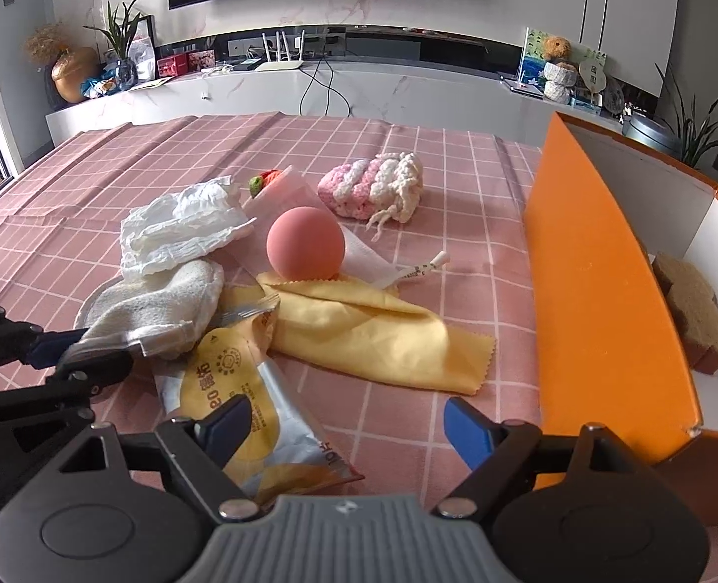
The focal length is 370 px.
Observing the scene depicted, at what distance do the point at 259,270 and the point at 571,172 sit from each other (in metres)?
0.233

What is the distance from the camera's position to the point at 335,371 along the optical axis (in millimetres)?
215

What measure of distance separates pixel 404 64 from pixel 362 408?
1613 mm

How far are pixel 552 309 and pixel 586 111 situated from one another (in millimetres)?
1488

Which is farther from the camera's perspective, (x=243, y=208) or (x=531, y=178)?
(x=531, y=178)

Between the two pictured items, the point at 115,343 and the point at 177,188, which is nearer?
the point at 115,343

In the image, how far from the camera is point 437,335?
214 millimetres

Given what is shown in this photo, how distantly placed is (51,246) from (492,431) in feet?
1.468

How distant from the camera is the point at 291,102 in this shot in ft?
4.632

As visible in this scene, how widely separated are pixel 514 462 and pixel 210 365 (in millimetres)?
152

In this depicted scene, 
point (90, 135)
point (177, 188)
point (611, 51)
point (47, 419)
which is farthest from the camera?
point (611, 51)

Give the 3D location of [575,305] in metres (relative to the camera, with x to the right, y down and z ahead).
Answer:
(0.117, 0.006, 0.177)

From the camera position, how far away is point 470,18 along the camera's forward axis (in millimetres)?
1223

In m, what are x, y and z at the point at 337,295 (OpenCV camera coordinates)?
(-0.014, 0.003, 0.239)

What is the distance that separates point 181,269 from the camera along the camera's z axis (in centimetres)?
24.3

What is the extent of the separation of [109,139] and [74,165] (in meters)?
0.098

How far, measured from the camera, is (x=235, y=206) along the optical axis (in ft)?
0.952

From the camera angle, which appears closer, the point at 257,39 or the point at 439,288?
the point at 439,288

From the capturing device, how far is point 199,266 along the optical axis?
0.772ft

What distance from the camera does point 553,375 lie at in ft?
0.618

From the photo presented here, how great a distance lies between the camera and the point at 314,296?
24.1cm

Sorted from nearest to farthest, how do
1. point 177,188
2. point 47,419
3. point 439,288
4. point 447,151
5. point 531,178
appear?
point 47,419, point 439,288, point 177,188, point 531,178, point 447,151

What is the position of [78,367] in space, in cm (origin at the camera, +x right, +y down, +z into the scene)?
(-13.5, 3.4, 13.9)
